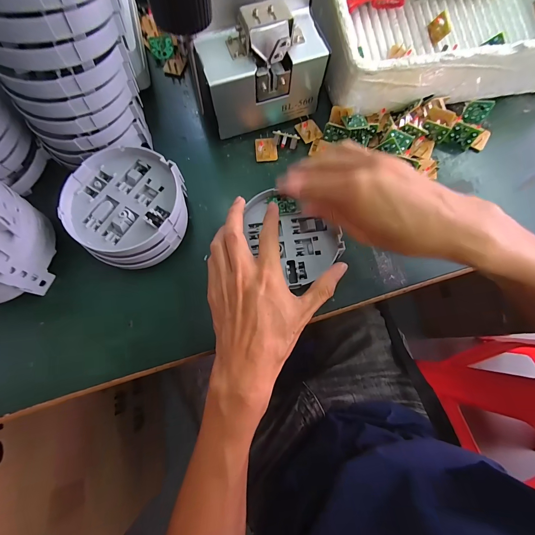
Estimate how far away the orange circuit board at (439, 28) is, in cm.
34.2
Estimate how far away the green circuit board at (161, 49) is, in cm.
36.0
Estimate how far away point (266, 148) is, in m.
0.33
